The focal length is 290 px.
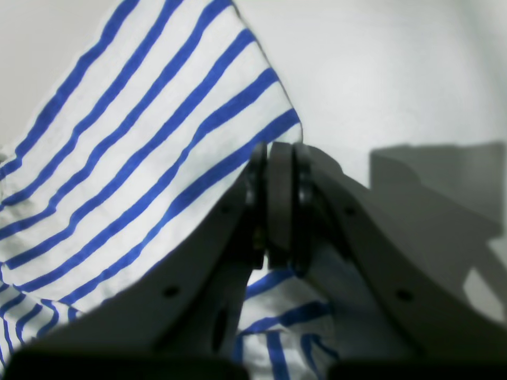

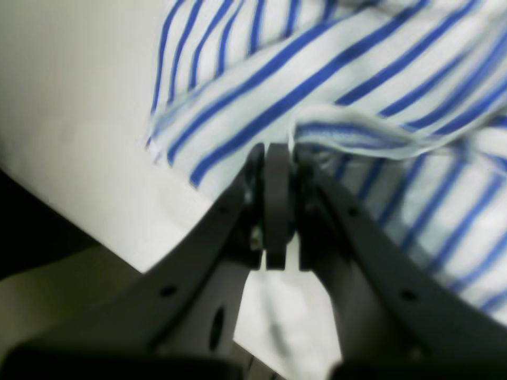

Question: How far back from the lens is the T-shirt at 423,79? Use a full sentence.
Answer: Relative to the camera, the T-shirt at 423,79 sits at a depth of 0.131 m.

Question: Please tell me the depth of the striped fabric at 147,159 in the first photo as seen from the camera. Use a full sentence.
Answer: The striped fabric at 147,159 in the first photo is at a depth of 0.161 m.

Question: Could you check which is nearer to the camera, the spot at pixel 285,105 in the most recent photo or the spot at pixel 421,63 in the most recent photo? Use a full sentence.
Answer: The spot at pixel 285,105 in the most recent photo and the spot at pixel 421,63 in the most recent photo differ in depth, and the closer of them is the spot at pixel 421,63 in the most recent photo.

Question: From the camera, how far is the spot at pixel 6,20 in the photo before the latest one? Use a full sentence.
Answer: Judging by eye, the spot at pixel 6,20 in the photo before the latest one is 0.191 m from the camera.

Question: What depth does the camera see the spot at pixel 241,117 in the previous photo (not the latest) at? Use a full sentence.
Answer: From the lens, the spot at pixel 241,117 in the previous photo (not the latest) is about 0.135 m away.

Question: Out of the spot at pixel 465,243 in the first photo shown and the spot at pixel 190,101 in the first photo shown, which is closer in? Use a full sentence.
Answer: Between the spot at pixel 465,243 in the first photo shown and the spot at pixel 190,101 in the first photo shown, the one that comes first in depth is the spot at pixel 465,243 in the first photo shown.

